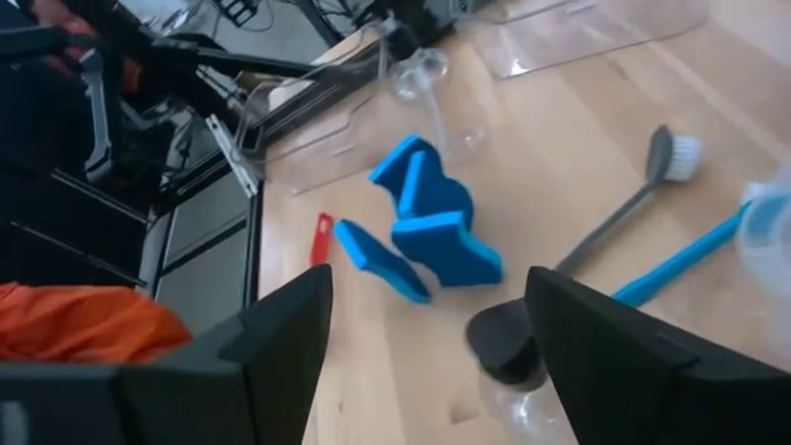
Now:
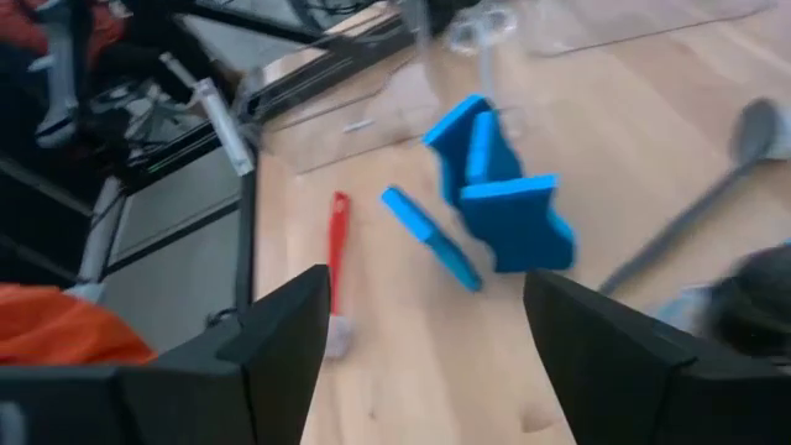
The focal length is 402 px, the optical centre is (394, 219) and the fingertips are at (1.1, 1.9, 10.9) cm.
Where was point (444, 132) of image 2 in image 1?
[385, 171]
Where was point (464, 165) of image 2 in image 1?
[399, 200]
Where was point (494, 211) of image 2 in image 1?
[421, 241]
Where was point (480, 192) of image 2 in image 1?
[405, 226]
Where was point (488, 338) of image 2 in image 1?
[431, 344]
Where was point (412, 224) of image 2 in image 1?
[352, 253]
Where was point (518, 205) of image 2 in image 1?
[436, 237]
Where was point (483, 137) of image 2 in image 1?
[413, 176]
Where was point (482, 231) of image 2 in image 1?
[416, 256]
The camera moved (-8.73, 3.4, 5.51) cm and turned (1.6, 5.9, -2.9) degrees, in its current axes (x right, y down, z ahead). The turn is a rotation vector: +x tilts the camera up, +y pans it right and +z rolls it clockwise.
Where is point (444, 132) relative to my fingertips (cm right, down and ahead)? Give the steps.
Same point in image 1: (385, 171)
Lens distortion: small
Without the rotation = (385, 171) rotated by (-1.6, -5.9, 2.9) degrees = (346, 181)
Disparity in x = 346 − 444 = -98 px
Pixels from centre = 346 − 394 = -48 px
Depth = (focal length × move right − pixels from centre × move ahead) ÷ disparity = (402 × (-8.73) − (-48) × 5.51) ÷ (-98) = (-3509.46 − (-264.48)) ÷ (-98) = -3244.98 ÷ (-98) = 33.1 cm
Right of the camera = (x − centre x) × depth ÷ focal length = (444 − 394) × 33.1 ÷ 402 = 4.1 cm
Down from the camera = (y − centre y) × depth ÷ focal length = (132 − 219) × 33.1 ÷ 402 = -7.2 cm
Offset = (right, down, depth) − fingertips = (4.1, -7.2, 33.1) − (1.1, 1.9, 10.9) = (3.0, -9.1, 22.2) cm
Between the fingers? no
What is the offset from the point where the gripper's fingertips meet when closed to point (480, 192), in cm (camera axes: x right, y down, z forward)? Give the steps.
Same point in image 1: (405, 226)
Lens distortion: small
Without the rotation = (405, 226) rotated by (-1.6, -5.9, 2.9) degrees = (363, 237)
Disparity in x = 363 − 480 = -117 px
Pixels from centre = 363 − 394 = -31 px
Depth = (focal length × move right − pixels from centre × move ahead) ÷ disparity = (402 × (-8.73) − (-31) × 5.51) ÷ (-117) = (-3509.46 − (-170.81)) ÷ (-117) = -3338.65 ÷ (-117) = 28.5 cm
Right of the camera = (x − centre x) × depth ÷ focal length = (480 − 394) × 28.5 ÷ 402 = 6.1 cm
Down from the camera = (y − centre y) × depth ÷ focal length = (192 − 219) × 28.5 ÷ 402 = -1.9 cm
Offset = (right, down, depth) − fingertips = (6.1, -1.9, 28.5) − (1.1, 1.9, 10.9) = (5.0, -3.8, 17.6) cm
Between the fingers? no
